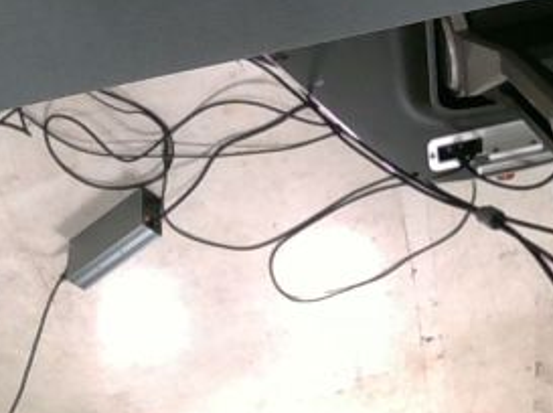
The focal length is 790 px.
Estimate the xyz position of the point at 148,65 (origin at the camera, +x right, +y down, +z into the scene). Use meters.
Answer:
(-0.039, -0.043, 0.238)

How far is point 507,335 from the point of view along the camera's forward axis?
1882mm

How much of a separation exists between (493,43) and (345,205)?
761mm

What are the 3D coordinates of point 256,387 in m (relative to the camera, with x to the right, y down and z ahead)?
(-0.051, 0.423, 1.918)

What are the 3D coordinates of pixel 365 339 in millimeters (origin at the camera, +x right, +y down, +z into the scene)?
(197, 293, 1833)

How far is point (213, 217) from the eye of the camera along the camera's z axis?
5.017 ft

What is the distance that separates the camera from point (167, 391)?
6.224 feet

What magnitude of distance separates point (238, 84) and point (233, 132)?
0.10m

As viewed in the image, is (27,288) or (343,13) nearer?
(343,13)

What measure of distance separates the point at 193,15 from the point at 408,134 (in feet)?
2.63

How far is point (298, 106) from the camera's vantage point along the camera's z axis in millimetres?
1368

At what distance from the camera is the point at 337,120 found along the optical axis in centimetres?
97.2

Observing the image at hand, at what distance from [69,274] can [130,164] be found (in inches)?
9.48

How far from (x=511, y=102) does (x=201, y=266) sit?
0.92 metres

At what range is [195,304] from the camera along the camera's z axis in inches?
66.76

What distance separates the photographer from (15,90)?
0.24 meters

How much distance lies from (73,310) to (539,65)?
1203mm

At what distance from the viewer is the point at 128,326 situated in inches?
67.77

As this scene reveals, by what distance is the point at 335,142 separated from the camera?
4.717 ft
